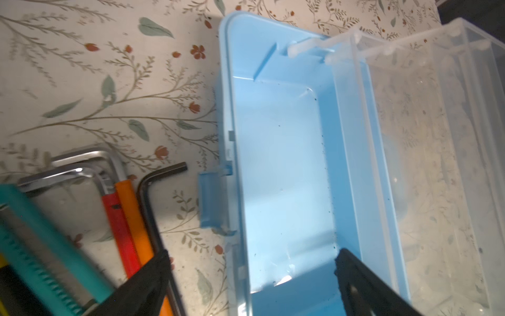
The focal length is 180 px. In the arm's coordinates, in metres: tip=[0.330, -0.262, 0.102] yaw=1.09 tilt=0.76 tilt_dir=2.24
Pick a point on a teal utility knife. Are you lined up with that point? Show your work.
Teal utility knife: pixel (62, 246)
Spot straight below the gripper: (241, 252)
Offset right in the image ≈ -0.113 m
Offset up in the image ≈ 0.000 m
Image right, in the arm's axes = (cos(yaw), sin(yaw)) = (cos(1.09), sin(1.09)) = (0.462, 0.887)
Image up, in the arm's axes = (-sin(yaw), cos(yaw)) = (-0.887, 0.462)
Move = offset right × image right + offset up × image up = -0.113 × (0.462, 0.887) + 0.000 × (-0.887, 0.462) = (-0.052, -0.100) m
Goal = tip + move = (0.330, -0.262) + (-0.052, -0.100) = (0.278, -0.362) m
Length of the move = √((-0.052)² + (-0.100)²) = 0.113 m
Lined up (within 0.02 m)? 0.113 ≥ 0.02, so no
